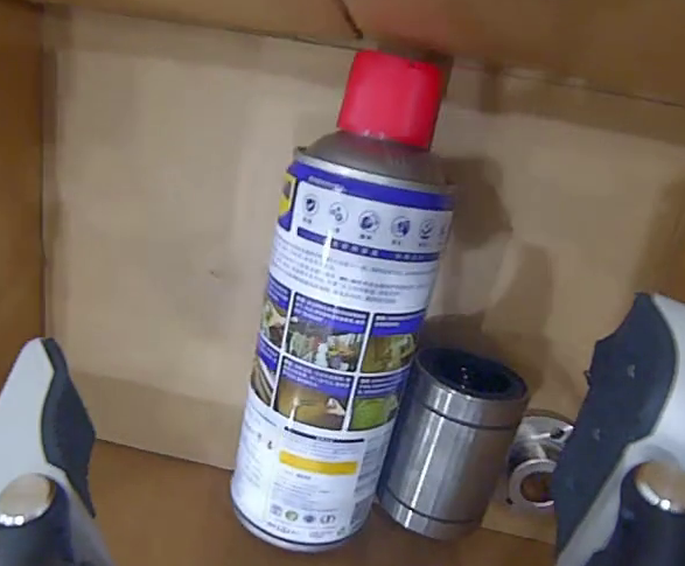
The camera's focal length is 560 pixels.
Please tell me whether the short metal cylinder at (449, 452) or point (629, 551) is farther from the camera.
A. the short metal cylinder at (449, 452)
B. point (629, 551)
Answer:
A.
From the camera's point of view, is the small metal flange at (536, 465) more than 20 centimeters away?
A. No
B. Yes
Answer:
B.
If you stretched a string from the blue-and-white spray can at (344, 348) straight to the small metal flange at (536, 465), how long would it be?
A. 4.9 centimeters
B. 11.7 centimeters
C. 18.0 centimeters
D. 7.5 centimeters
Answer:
B.
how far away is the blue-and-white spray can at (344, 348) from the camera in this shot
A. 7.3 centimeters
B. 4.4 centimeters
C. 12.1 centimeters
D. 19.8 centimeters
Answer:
D.
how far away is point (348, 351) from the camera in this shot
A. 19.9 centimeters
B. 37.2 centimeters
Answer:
A.
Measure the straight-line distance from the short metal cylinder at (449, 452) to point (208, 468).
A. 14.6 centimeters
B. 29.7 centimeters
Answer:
A.
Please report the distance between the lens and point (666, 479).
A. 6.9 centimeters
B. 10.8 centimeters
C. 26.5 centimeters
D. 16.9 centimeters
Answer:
A.
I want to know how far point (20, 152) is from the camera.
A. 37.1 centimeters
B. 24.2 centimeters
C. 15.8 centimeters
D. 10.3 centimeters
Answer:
B.
